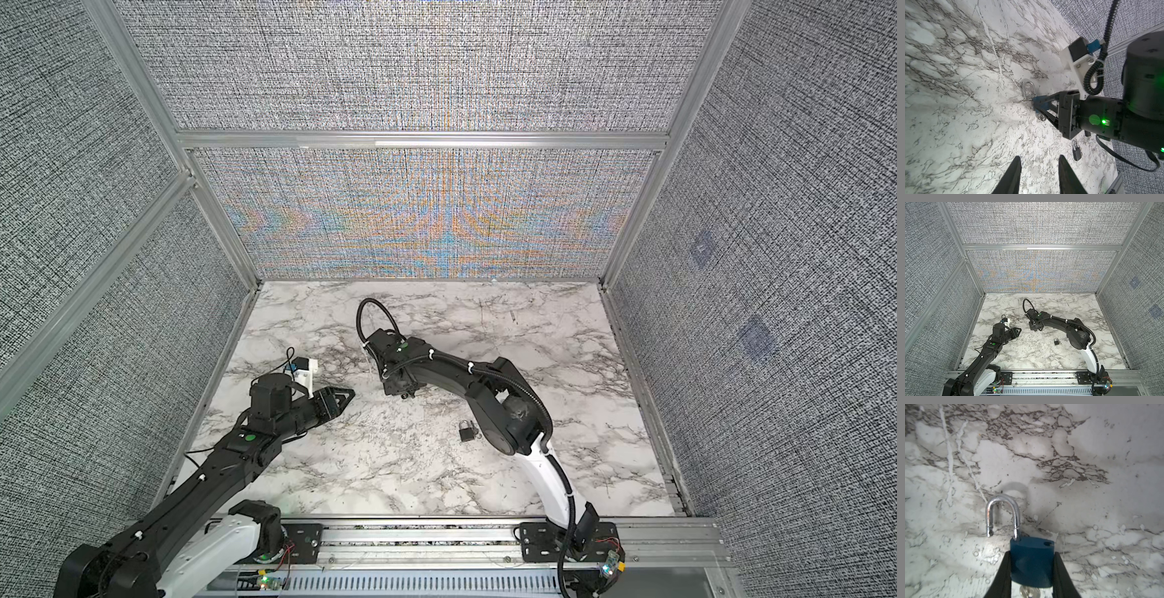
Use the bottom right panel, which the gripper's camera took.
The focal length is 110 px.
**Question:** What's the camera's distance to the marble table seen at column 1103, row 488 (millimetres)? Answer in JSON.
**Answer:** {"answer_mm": 102}

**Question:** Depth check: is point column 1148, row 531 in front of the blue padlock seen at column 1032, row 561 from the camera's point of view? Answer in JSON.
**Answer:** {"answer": false}

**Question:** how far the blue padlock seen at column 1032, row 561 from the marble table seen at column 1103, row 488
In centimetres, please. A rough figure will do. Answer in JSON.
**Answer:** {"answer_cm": 9}

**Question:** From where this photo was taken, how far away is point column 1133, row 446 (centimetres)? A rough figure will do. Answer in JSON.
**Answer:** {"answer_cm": 10}

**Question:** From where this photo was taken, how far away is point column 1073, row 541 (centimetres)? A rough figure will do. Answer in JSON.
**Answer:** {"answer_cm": 11}

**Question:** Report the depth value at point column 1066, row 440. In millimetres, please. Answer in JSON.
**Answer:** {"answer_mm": 97}

